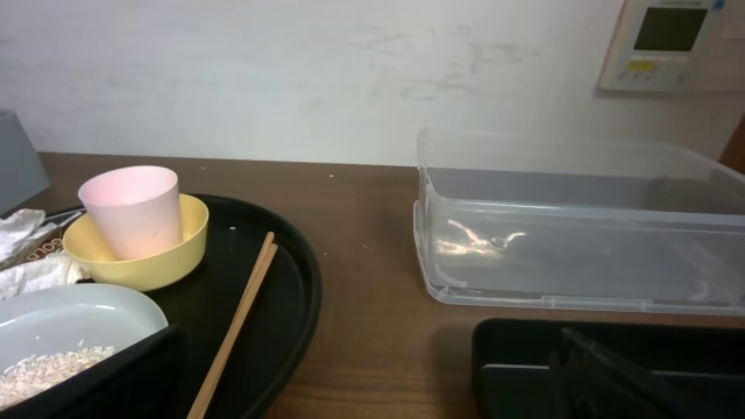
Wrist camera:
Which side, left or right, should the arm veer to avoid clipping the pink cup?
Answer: right
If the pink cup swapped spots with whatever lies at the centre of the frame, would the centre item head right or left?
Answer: left
